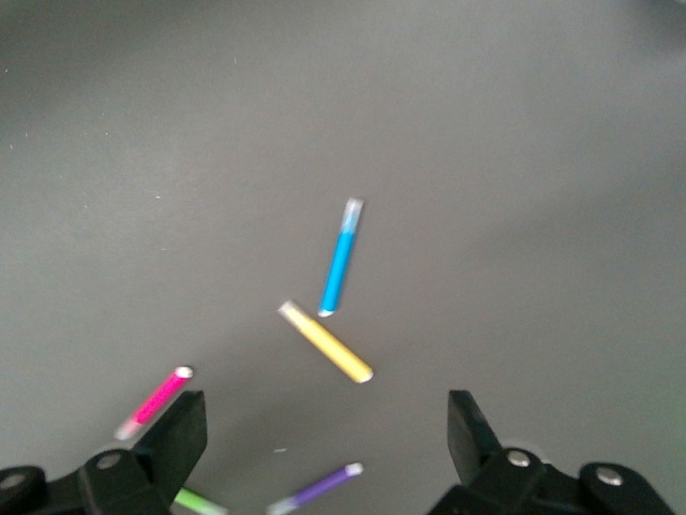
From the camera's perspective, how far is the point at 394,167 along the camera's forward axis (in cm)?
43.3

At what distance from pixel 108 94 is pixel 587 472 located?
0.494 meters

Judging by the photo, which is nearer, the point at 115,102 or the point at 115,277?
the point at 115,102

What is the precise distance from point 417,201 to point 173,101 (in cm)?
27.3

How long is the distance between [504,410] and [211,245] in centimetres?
39.7

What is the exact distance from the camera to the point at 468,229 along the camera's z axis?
44.7cm

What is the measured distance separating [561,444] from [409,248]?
1.043 ft

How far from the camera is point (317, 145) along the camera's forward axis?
0.430 m

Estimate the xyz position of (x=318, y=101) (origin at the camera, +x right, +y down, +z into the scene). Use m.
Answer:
(-0.027, -0.160, 0.419)

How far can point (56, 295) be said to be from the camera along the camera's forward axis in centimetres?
47.9

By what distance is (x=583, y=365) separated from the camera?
0.483 metres

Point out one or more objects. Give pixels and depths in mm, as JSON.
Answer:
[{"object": "yellow marker", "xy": [326, 341], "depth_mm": 474}, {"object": "blue marker", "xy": [339, 260], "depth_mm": 449}]

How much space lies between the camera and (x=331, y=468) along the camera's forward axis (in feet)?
1.734

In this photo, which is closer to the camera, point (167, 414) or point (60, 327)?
point (167, 414)

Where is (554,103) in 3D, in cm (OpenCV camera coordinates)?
(21.0, -15.6, 41.3)

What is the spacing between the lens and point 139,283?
0.473 metres

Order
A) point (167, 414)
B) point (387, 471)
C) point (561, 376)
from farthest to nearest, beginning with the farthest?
point (387, 471)
point (561, 376)
point (167, 414)

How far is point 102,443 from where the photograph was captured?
52.9 centimetres
